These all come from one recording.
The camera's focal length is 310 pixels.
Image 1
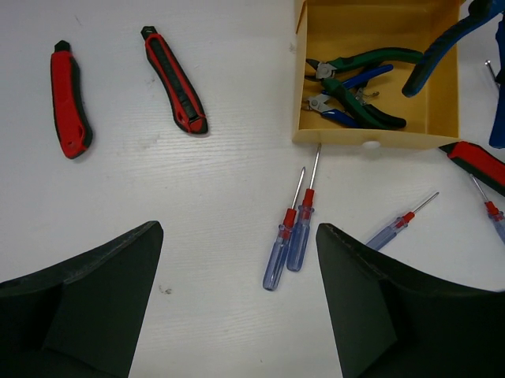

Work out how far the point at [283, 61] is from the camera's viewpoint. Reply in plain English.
From the viewpoint of this photo, the point at [283, 61] is 40.8 centimeters away.

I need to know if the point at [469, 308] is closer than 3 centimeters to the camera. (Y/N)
N

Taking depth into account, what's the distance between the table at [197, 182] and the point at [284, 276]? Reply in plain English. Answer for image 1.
Taking depth into account, the table at [197, 182] and the point at [284, 276] are 16.2 centimeters apart.

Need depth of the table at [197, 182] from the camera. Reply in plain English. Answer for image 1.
The table at [197, 182] is at a depth of 39.5 centimeters.

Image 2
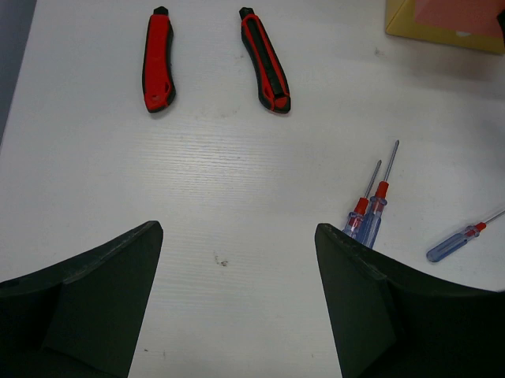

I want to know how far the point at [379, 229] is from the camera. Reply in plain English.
The point at [379, 229] has a depth from the camera of 37.7 centimeters.

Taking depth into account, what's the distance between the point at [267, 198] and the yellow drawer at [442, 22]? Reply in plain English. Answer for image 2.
The distance from the point at [267, 198] to the yellow drawer at [442, 22] is 27.9 centimeters.

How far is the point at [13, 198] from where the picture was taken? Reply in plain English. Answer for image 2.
Relative to the camera, the point at [13, 198] sits at a depth of 36.7 centimeters.

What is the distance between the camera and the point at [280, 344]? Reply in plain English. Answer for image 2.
Along the camera's viewing axis, the point at [280, 344] is 34.6 centimeters out.

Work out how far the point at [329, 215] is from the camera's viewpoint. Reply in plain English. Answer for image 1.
From where the picture was taken, the point at [329, 215] is about 39.2 centimeters away.

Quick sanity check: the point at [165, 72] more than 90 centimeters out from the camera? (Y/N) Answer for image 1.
N

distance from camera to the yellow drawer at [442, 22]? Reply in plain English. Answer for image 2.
The yellow drawer at [442, 22] is at a depth of 34.0 centimeters.

